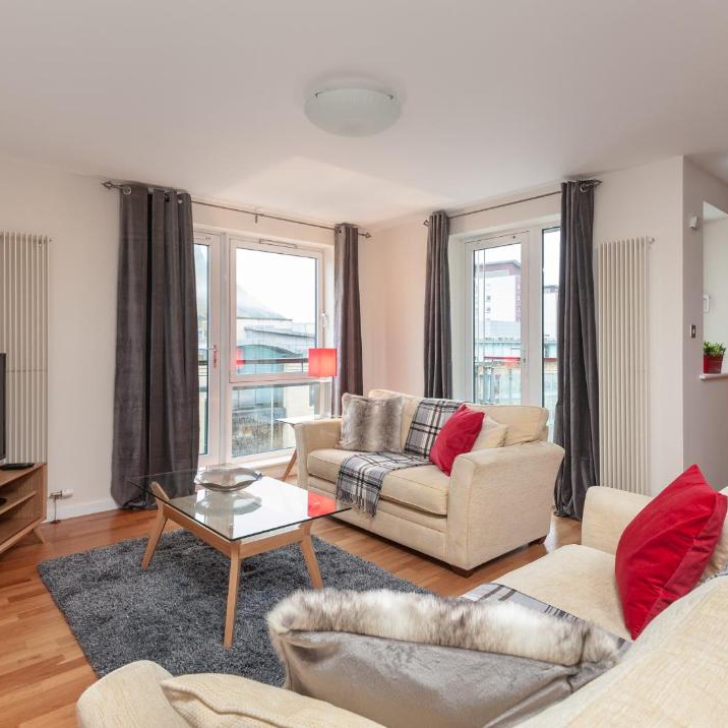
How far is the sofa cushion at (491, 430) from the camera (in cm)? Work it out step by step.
Opposite edges: (488, 415), (473, 451)
Physical size ~ 23.6 cm
Size in the image = sqrt((488 - 473)**2 + (451 - 415)**2) = 39 px
Focal length ~ 540 px
Depth = focal length * physical size / size in the image = 540 * 23.6 / 39 = 326.8 cm
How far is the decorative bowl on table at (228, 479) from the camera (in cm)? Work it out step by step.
Opposite edges: (195, 479), (260, 479)
Physical size ~ 36.2 cm
Size in the image = 260 - 195 = 65 px
Depth = focal length * physical size / size in the image = 540 * 36.2 / 65 = 300.7 cm
